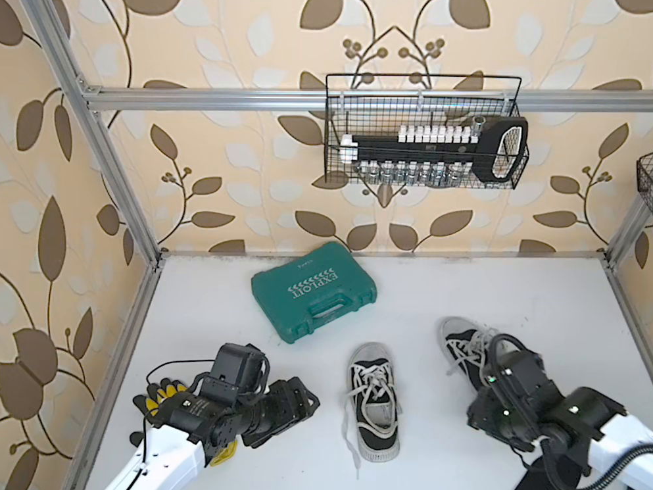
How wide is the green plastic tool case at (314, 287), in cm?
24.6
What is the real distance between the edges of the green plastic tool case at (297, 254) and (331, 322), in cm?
19.3
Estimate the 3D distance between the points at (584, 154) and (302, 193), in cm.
62.7
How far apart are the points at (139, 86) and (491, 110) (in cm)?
68.1
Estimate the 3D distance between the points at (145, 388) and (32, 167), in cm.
45.3
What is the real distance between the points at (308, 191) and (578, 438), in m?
0.784
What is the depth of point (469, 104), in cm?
92.3
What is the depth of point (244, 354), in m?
0.621
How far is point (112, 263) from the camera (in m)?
1.101
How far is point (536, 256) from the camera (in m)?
1.233
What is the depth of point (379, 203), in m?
1.148
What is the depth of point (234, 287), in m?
1.179
